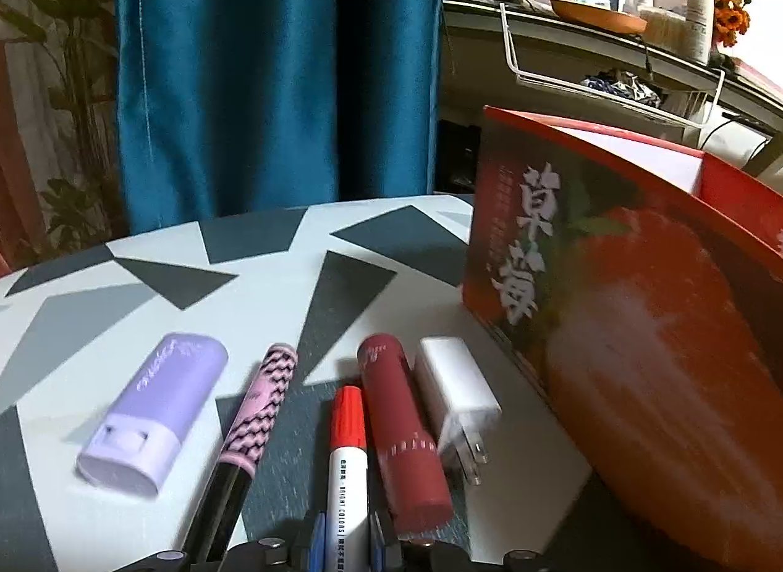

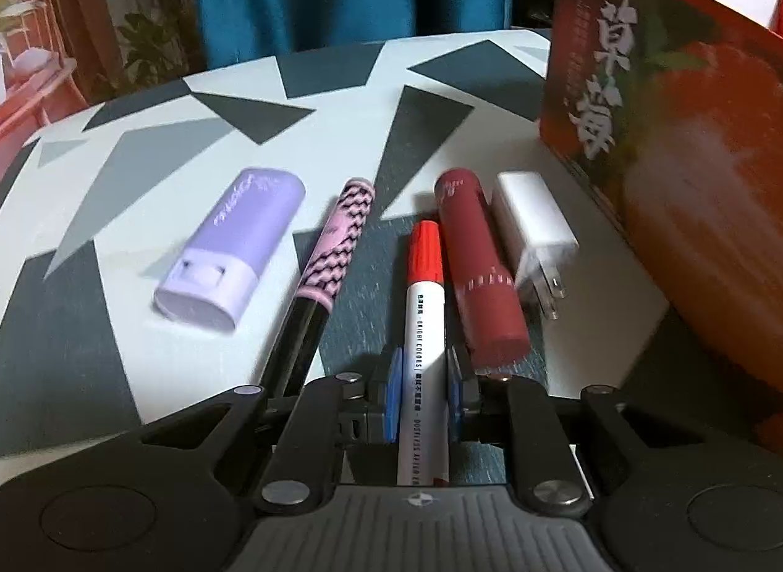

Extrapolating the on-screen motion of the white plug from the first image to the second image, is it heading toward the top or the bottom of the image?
the top
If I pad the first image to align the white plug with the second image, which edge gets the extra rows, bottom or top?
bottom
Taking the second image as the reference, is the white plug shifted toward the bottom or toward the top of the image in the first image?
toward the bottom
